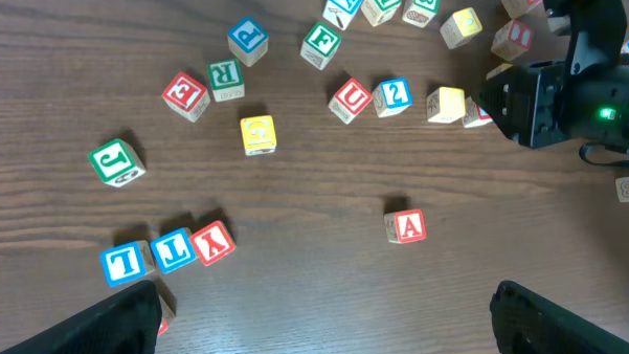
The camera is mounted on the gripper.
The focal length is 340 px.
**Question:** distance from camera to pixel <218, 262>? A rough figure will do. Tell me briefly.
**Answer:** Measured from the camera, pixel <218, 262> is 13 in away.

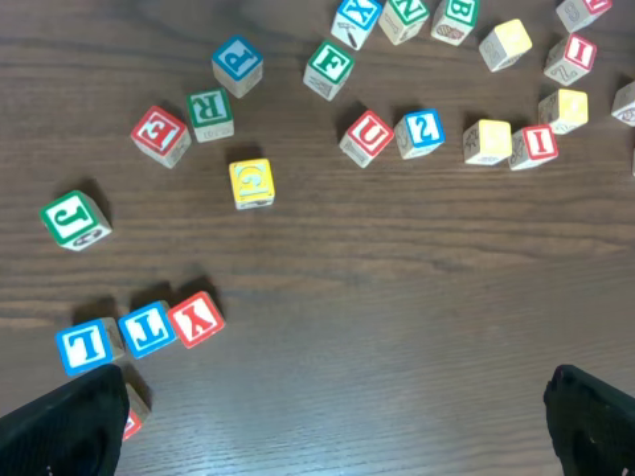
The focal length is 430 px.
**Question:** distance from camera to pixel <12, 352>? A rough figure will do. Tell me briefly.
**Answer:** Measured from the camera, pixel <12, 352> is 12 in away.

